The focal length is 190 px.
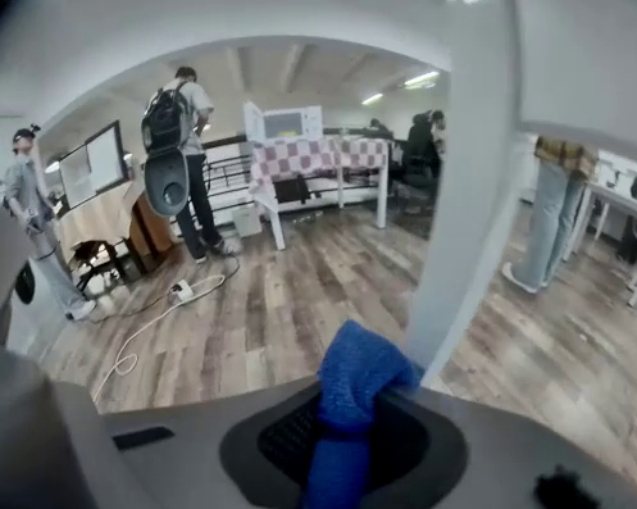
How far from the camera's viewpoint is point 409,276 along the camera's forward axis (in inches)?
39.07

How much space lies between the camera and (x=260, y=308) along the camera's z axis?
0.904m

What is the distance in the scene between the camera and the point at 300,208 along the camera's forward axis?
2.380 meters

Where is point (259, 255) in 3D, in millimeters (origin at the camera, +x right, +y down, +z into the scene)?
(-439, 5, 1436)

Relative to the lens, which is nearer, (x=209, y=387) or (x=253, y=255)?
(x=209, y=387)

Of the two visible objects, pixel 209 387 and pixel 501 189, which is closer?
pixel 501 189

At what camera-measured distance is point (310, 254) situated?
53.16 inches

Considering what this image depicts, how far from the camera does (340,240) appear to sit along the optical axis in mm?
1513

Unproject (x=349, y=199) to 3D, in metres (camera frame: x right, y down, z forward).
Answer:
(0.396, -0.742, 2.525)

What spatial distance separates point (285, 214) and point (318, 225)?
0.644 meters

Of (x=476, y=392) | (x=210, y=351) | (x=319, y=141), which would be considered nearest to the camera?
(x=476, y=392)

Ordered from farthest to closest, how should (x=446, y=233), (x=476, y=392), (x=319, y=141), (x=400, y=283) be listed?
(x=319, y=141) > (x=400, y=283) > (x=476, y=392) > (x=446, y=233)

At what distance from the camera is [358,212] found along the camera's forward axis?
2.213 meters

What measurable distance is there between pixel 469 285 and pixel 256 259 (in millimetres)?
1412

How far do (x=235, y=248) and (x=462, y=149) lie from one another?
1.751m

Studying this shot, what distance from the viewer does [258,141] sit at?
3.629 feet

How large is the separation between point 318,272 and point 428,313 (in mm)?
1041

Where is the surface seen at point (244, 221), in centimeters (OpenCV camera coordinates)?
(-70.4, -32.0, 181.5)

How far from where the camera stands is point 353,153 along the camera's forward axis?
4.258 feet

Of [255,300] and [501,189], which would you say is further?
[255,300]

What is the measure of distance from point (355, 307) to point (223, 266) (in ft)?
3.337

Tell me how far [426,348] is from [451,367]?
2.087ft

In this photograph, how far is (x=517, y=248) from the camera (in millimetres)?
1156
